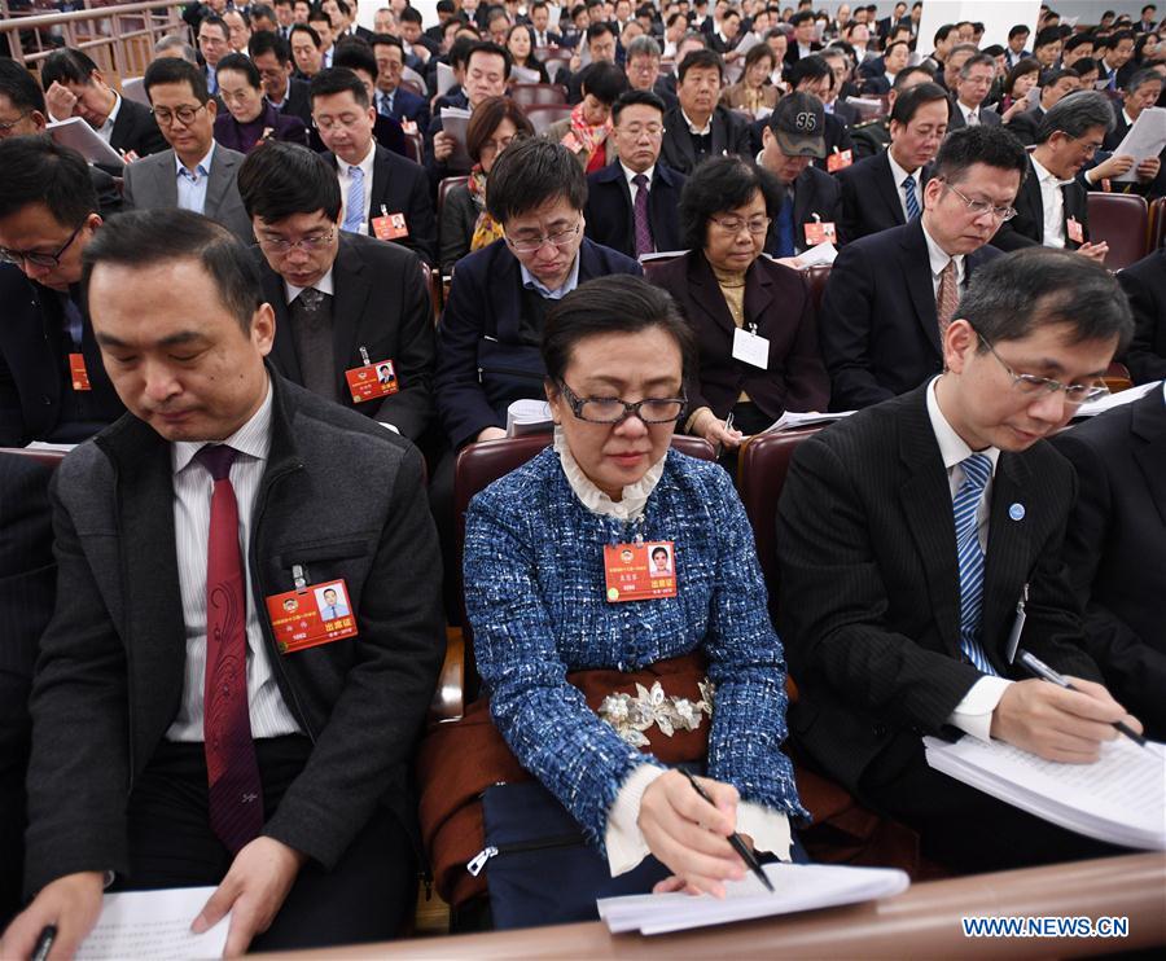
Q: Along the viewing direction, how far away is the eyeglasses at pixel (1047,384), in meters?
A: Approx. 1.096 m
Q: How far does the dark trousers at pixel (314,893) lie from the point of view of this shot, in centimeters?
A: Approx. 100.7 cm
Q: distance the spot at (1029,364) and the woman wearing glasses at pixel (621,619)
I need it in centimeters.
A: Approx. 53.2 cm
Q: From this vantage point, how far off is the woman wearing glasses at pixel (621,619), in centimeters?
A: Approx. 111.9 cm
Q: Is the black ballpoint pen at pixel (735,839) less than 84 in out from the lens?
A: Yes
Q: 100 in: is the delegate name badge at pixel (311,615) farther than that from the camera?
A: No
